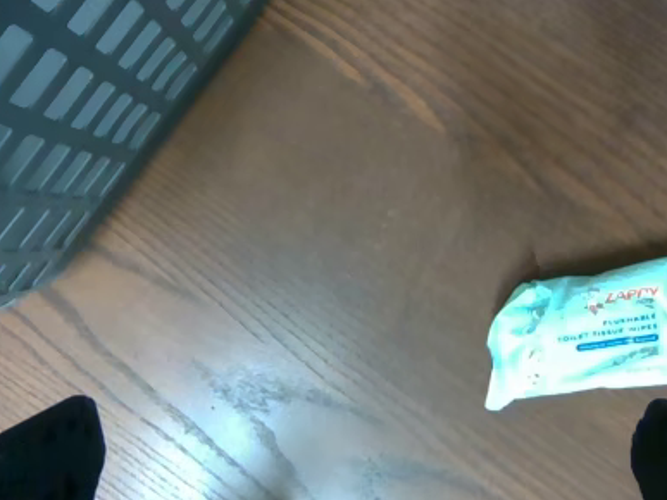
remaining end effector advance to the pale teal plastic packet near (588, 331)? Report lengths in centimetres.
20.6
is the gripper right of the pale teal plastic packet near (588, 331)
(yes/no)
No
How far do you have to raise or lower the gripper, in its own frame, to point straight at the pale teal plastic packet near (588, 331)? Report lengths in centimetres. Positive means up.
-13.0
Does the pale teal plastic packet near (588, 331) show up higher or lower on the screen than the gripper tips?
Higher
